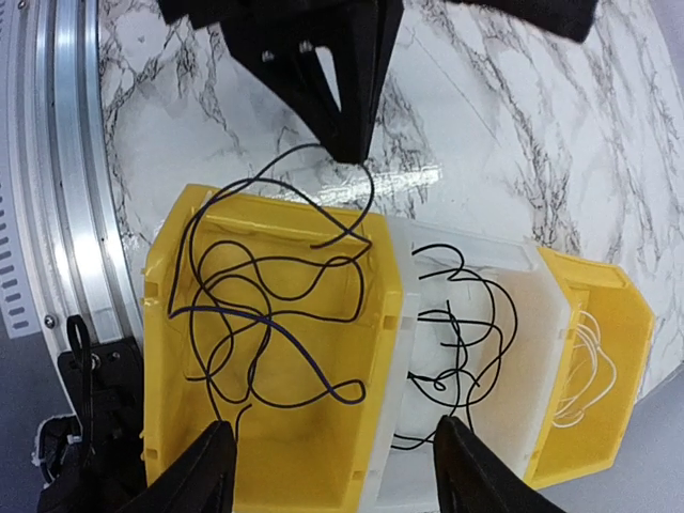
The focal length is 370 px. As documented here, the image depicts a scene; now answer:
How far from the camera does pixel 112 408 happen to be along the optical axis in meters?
0.226

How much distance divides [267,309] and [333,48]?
16.7cm

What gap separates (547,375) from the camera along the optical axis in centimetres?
19.8

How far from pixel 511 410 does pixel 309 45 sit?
249 millimetres

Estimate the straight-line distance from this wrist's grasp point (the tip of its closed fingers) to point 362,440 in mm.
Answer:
93

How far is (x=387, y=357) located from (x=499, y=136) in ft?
0.674

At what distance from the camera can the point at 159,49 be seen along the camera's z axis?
8.58 inches

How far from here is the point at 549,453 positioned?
233 millimetres

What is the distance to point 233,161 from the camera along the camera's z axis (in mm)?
233

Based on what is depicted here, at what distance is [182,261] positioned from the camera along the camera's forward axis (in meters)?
0.187

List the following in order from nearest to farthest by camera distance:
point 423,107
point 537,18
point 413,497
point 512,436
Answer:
point 537,18 → point 413,497 → point 512,436 → point 423,107

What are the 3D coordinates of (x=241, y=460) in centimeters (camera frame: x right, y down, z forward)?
(-5.9, 13.3, 20.6)

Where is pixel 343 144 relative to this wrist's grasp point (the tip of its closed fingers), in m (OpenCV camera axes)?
(0.004, -0.102, 0.072)

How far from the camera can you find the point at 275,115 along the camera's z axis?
0.775ft

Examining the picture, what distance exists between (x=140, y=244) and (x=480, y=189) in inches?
9.85

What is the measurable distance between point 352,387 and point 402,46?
244mm

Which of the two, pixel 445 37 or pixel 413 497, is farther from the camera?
pixel 445 37

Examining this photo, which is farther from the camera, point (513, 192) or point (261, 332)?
point (513, 192)

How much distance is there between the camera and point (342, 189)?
0.811ft

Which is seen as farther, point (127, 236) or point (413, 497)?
point (127, 236)

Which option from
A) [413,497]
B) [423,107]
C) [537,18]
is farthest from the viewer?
[423,107]

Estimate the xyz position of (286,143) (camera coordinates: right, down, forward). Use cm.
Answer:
(-3.1, -7.3, 23.9)

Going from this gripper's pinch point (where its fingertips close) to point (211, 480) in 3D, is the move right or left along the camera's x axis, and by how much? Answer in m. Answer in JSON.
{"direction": "left", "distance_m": 0.031}

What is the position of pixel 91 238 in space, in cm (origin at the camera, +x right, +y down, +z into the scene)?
(-16.9, -1.0, 21.9)

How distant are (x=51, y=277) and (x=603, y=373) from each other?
44.5 centimetres

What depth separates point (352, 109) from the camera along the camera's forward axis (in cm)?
14.6

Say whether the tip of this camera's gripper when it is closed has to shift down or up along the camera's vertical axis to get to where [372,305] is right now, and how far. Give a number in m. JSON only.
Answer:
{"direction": "up", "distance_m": 0.025}
